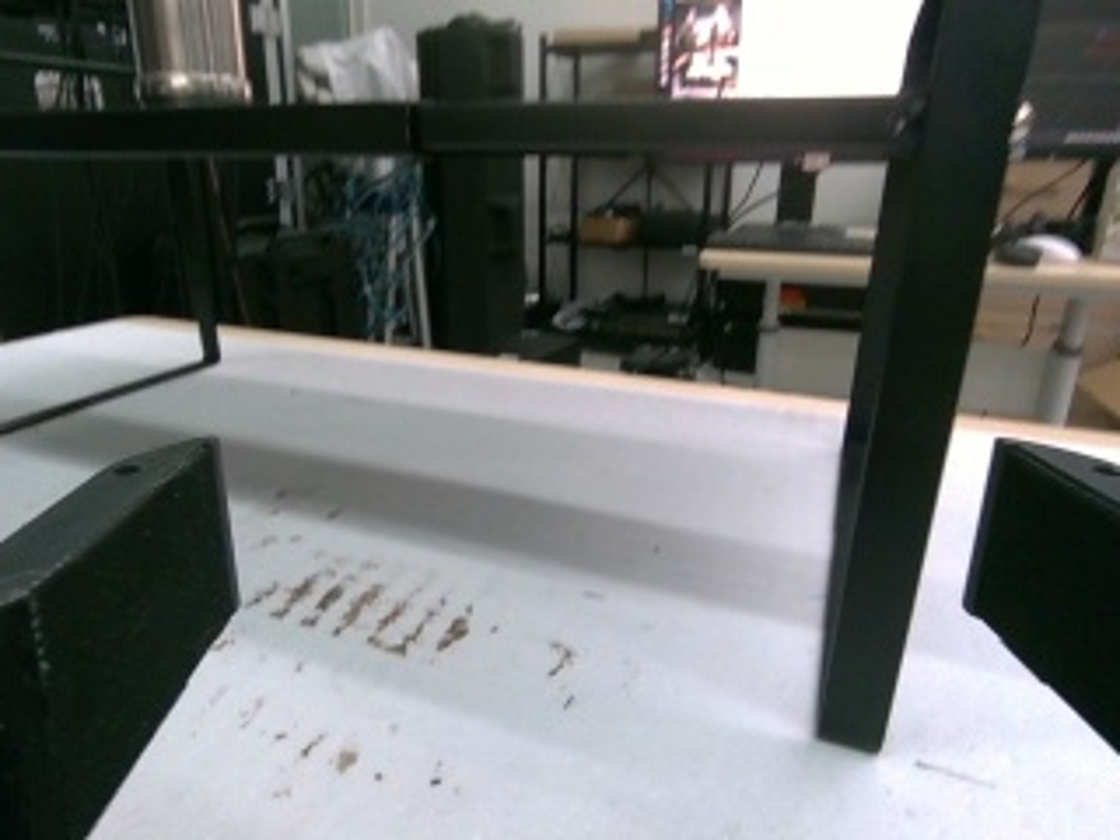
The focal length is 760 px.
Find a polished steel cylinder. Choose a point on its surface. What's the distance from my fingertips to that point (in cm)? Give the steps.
Where the fingertips would meet: pixel (588, 475), depth ≈ 11.2 cm
Polished steel cylinder: pixel (169, 54), depth ≈ 27.7 cm
Ahead = object depth - fingertip depth = 27.7 - 11.2 = 16.5 cm
Right of the fingertips ≈ -14.0 cm
Down from the fingertips ≈ -14.3 cm
Distance = √(ahead² + right² + down²) = √(16.5² + (-14.0)² + (-14.3)²) = 25.9 cm
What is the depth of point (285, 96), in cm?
236.8
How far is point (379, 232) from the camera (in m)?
2.35
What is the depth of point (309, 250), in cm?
203.4
